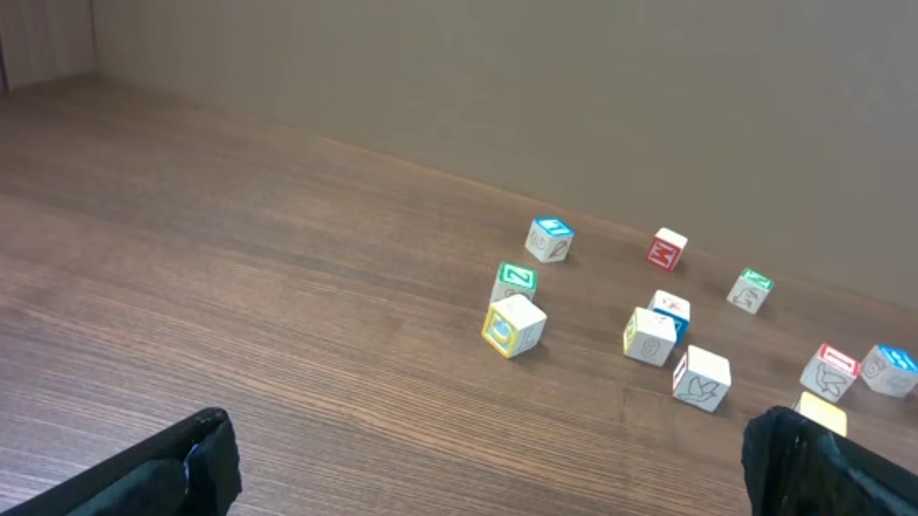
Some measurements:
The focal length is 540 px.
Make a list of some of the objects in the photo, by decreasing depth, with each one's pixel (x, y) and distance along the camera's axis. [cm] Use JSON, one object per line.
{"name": "white alphabet block", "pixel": [667, 245], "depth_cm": 55.0}
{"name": "white alphabet block", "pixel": [751, 288], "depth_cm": 52.2}
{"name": "white alphabet block", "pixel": [549, 238], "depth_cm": 50.0}
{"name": "white alphabet block", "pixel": [678, 310], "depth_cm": 43.7}
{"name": "white alphabet block", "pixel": [829, 372], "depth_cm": 42.6}
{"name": "white alphabet block", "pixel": [510, 280], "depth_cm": 41.0}
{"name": "white alphabet block", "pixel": [649, 336], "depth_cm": 40.2}
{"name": "white alphabet block", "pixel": [702, 377], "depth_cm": 37.1}
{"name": "white alphabet block", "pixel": [513, 324], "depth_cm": 36.7}

